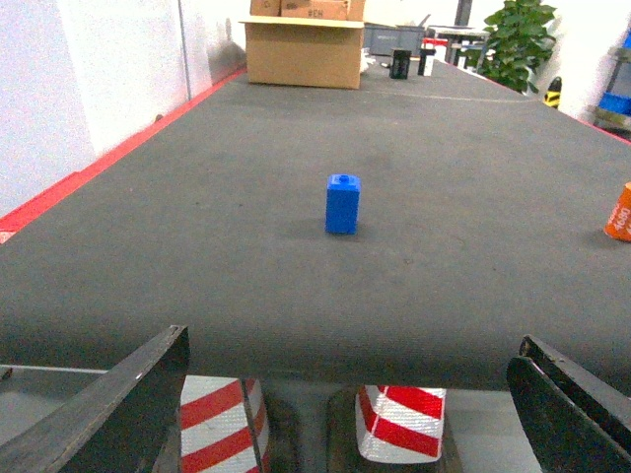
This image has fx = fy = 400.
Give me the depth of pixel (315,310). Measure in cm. 44.3 cm
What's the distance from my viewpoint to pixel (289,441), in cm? 112.4 cm
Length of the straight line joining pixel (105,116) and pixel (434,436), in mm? 1088 mm
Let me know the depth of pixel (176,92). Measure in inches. 48.0 in
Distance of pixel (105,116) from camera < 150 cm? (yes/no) yes
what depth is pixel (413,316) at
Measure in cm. 44.2 cm
